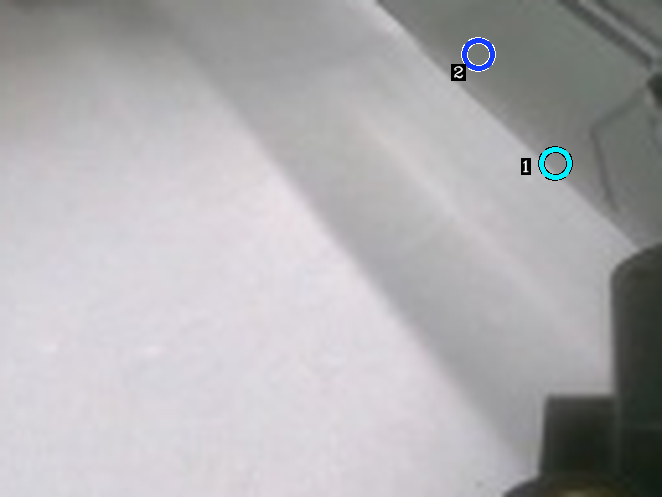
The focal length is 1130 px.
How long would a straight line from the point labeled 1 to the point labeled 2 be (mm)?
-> 17 mm
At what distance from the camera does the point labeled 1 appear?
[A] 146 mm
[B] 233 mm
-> A
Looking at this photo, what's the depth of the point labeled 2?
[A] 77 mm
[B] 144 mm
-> B
